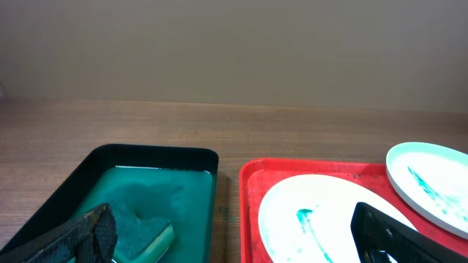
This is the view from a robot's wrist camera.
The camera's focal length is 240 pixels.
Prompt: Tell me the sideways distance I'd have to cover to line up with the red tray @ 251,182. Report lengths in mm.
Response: right: 26 mm

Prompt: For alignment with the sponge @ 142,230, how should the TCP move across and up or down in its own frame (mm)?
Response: left: 93 mm, down: 125 mm

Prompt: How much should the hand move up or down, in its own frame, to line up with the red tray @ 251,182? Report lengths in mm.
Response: down: 153 mm

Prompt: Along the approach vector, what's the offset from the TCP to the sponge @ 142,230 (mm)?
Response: 102 mm

